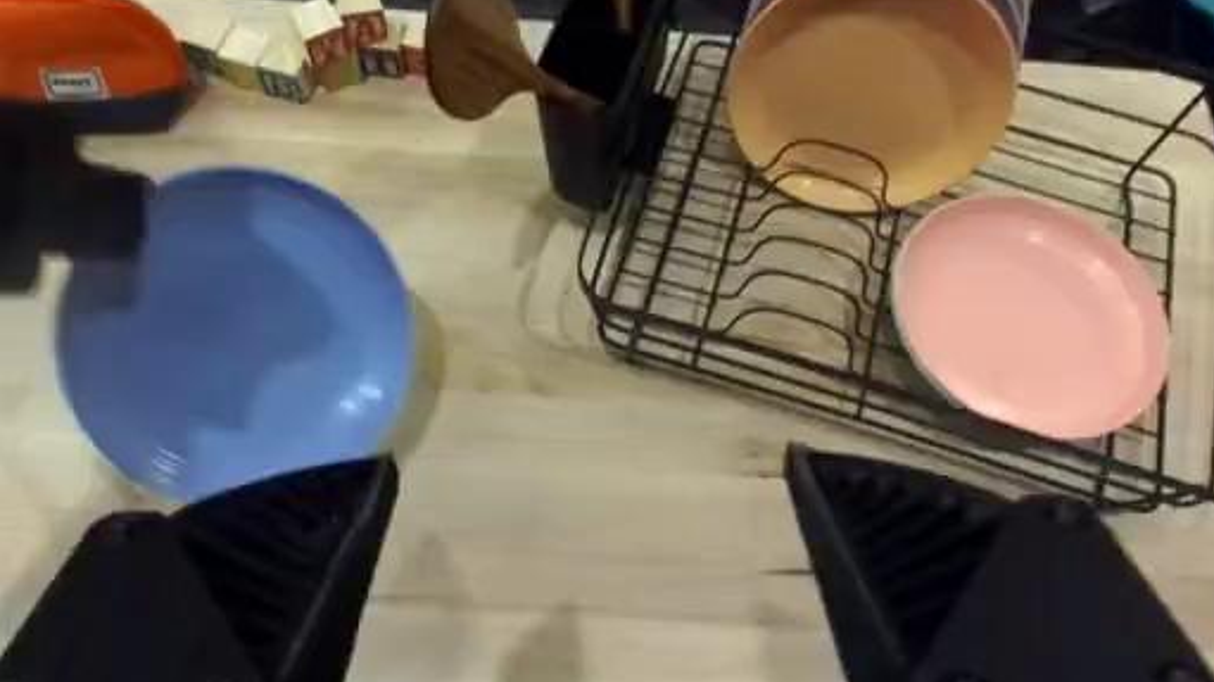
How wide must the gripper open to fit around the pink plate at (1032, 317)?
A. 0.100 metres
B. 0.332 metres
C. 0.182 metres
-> C.
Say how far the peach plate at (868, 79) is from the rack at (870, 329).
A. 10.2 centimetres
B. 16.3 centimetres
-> B.
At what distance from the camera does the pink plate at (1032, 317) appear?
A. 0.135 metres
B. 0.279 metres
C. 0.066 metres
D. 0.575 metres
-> D.
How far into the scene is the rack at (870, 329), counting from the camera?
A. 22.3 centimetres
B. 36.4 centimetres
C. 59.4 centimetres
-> C.
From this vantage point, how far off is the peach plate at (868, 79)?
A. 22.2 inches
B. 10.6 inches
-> A.
